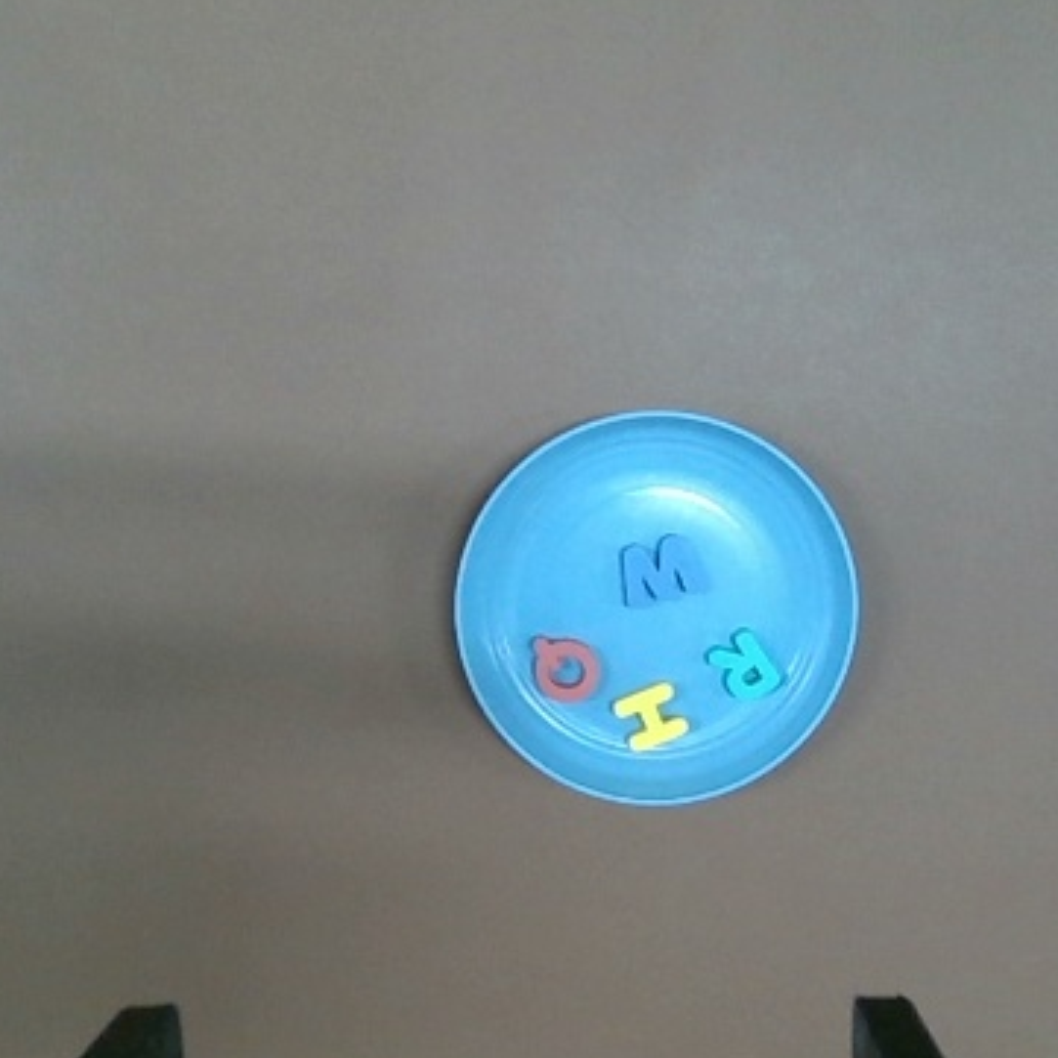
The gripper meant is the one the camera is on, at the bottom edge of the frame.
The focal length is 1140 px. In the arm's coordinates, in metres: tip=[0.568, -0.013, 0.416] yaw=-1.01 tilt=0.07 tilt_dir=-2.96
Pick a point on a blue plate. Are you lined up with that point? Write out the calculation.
Blue plate: at (657, 570)
Going straight down, the gripper lands at: (586, 572)
Gap right in the picture ≈ 0.035 m
Gap up in the picture ≈ 0.002 m
Picture right, in the arm's axes = (cos(yaw), sin(yaw)) = (cos(-1.01), sin(-1.01)) = (0.532, -0.847)
Picture up, in the arm's axes = (-sin(yaw), cos(yaw)) = (0.847, 0.532)
Move = gap right × picture right + gap up × picture up = 0.035 × (0.532, -0.847) + 0.002 × (0.847, 0.532) = (0.020, -0.029) m
New position = tip + move = (0.568, -0.013) + (0.020, -0.029) = (0.588, -0.042) m
Distance to move = √(0.020² + (-0.029)²) = 0.035 m
Lined up (within 0.02 m)? 0.035 ≥ 0.02, so no
